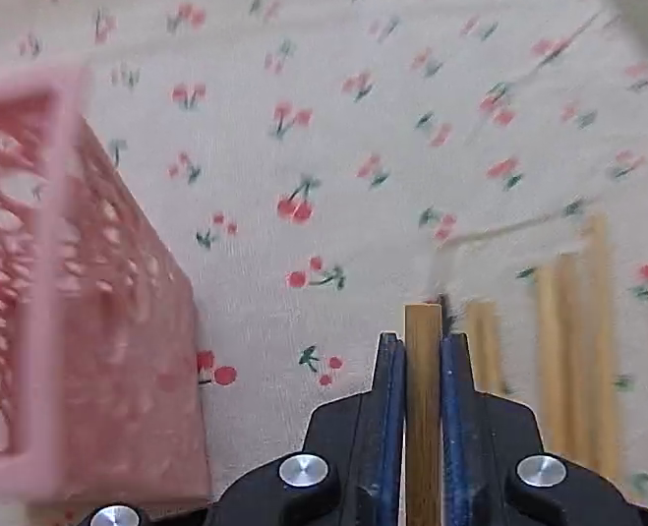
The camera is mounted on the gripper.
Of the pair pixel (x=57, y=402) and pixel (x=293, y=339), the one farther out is pixel (x=293, y=339).
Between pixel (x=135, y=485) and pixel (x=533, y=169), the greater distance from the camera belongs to pixel (x=533, y=169).
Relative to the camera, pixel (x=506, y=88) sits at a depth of 223 millimetres.
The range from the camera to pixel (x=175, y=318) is 167 millimetres.
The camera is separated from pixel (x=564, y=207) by 200 millimetres.
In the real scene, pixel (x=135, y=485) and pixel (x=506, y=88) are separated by 192 millimetres, point to point.
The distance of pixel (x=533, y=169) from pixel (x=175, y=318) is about 133 millimetres.
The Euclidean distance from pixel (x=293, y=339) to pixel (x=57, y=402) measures 109 millimetres.
